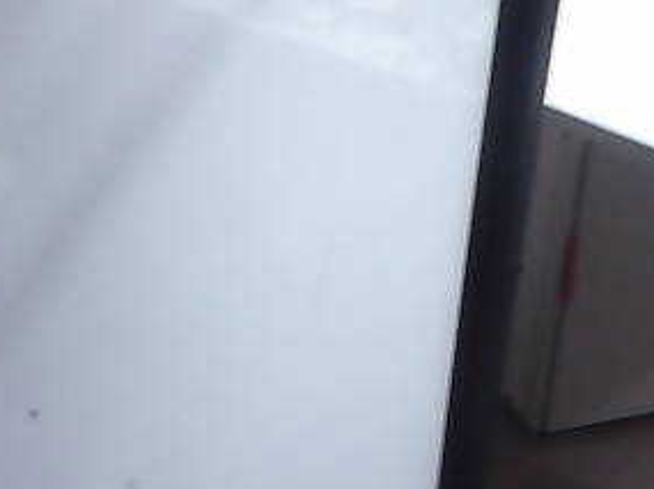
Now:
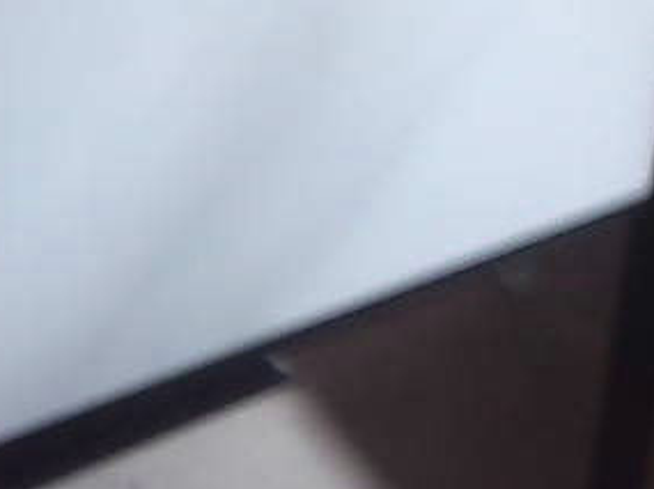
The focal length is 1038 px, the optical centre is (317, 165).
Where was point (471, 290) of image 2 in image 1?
hidden
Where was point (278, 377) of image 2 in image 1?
out of view
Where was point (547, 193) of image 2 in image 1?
out of view
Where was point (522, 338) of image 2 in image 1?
out of view
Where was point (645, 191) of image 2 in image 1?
out of view
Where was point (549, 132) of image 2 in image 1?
out of view
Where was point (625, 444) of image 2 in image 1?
out of view
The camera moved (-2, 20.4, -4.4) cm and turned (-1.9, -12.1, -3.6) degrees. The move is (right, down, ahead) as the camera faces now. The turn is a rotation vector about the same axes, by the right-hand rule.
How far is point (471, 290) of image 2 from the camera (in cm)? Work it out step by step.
Match in image 1: hidden, so can't triangulate
Depth ~ 182.7 cm
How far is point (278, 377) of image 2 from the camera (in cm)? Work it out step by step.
Match in image 1: out of view, so can't triangulate
Depth ~ 55.5 cm
